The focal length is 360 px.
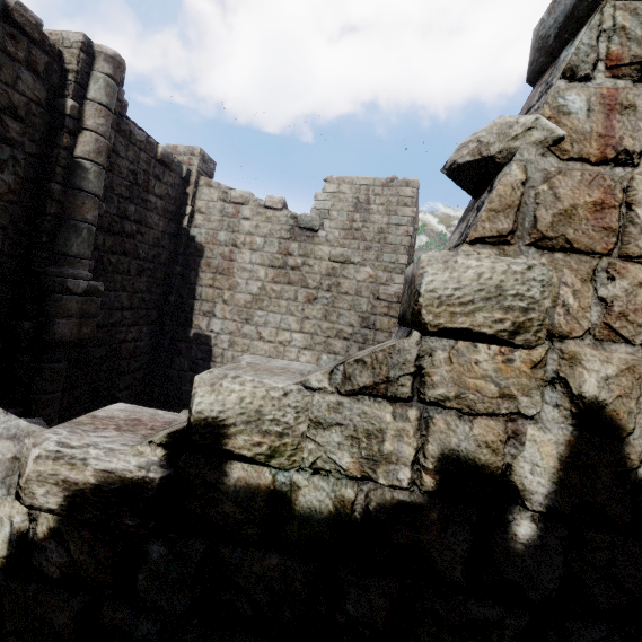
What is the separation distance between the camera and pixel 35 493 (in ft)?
7.11

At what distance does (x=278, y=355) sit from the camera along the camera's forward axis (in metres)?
11.5

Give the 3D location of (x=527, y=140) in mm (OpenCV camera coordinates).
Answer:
(1131, -993, 1974)

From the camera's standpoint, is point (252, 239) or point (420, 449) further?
point (252, 239)

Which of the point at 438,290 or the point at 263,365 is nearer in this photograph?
the point at 438,290

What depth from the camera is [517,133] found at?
2.01 meters

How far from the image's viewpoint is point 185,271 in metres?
11.9

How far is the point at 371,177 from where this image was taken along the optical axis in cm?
1594

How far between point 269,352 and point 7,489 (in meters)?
9.21

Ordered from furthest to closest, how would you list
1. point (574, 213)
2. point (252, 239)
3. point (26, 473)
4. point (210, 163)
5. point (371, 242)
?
point (371, 242)
point (210, 163)
point (252, 239)
point (26, 473)
point (574, 213)

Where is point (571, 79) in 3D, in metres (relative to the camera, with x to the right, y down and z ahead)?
(1.37, -1.32, 1.96)

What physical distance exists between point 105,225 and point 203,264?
355 cm

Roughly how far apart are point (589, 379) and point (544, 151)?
125cm

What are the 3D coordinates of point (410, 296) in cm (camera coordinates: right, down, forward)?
(55, -16, 224)

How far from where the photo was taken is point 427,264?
2008 mm

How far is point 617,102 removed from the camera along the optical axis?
1938mm

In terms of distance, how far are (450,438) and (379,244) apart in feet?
47.6

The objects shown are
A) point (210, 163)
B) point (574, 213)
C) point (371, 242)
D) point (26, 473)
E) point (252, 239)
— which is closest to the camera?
point (574, 213)

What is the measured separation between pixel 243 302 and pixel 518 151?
1029 centimetres

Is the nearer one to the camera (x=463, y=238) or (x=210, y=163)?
(x=463, y=238)

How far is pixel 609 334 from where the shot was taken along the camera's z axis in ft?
6.38

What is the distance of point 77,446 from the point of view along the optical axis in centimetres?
217

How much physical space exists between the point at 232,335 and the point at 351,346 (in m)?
3.82
